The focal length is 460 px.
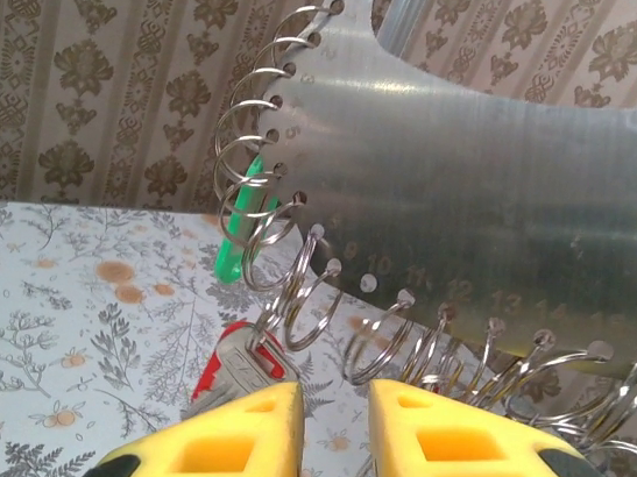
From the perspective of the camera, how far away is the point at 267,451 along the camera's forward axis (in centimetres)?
6.5

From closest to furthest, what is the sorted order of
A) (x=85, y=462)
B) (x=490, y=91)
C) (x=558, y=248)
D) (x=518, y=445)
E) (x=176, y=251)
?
(x=518, y=445), (x=558, y=248), (x=85, y=462), (x=176, y=251), (x=490, y=91)

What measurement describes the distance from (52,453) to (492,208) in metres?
0.342

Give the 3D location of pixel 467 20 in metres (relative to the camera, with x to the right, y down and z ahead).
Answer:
(0.238, -0.348, 0.706)

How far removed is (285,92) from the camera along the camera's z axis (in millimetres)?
115

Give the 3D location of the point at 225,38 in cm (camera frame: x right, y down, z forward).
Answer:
(-13.6, -29.1, 65.9)

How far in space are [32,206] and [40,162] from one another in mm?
98

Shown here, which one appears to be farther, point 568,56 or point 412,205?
point 568,56

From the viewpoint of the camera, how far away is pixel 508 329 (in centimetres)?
9.9

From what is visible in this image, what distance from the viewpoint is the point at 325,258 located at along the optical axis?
0.111 meters

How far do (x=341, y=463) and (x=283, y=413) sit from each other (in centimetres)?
36.0

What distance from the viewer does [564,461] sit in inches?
2.36

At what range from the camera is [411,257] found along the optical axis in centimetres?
10.4

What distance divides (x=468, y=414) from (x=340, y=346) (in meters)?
0.480

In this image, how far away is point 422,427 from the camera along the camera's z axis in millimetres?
70

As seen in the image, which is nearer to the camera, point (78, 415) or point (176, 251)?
point (78, 415)

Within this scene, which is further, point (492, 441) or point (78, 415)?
point (78, 415)

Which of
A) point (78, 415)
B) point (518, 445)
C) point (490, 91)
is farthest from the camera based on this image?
point (490, 91)

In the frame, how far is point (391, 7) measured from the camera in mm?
775

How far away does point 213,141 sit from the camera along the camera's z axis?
74.0 centimetres

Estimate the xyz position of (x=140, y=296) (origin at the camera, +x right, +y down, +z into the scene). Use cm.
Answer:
(-18.8, 6.1, 48.6)

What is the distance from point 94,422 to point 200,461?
325mm

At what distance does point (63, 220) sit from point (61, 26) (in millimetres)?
233
